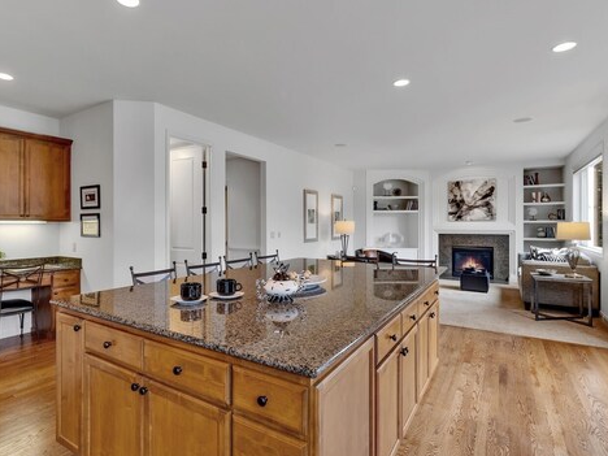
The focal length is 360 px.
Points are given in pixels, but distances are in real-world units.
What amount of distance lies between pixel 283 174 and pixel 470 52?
361 cm

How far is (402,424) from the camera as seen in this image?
2077 millimetres

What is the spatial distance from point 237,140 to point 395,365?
3.82m

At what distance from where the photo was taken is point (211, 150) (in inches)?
175

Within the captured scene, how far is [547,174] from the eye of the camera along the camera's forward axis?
8.62m

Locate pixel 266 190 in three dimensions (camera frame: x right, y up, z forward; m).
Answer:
(-0.59, 0.58, 5.56)

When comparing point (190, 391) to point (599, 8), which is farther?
point (599, 8)

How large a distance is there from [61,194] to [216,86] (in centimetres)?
228

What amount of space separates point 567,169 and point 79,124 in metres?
8.77

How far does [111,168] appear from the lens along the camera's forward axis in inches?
141

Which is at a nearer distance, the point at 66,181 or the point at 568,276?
the point at 66,181

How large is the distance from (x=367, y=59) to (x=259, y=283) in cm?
195

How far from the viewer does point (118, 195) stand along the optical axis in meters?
3.58

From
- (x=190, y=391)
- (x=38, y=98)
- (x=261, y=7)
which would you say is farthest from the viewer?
(x=38, y=98)

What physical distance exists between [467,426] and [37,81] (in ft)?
14.2

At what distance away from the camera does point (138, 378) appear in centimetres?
144

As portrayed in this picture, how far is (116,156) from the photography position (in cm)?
355

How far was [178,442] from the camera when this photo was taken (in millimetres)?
1335

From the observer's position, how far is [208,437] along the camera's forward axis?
1.25m

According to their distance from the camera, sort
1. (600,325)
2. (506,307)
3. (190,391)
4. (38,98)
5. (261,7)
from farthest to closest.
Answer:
(506,307), (600,325), (38,98), (261,7), (190,391)

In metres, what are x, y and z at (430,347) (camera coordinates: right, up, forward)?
(0.92, -0.89, 2.84)

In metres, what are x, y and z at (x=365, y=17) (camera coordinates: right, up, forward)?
(0.37, 1.31, 2.30)

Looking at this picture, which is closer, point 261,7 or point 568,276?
point 261,7
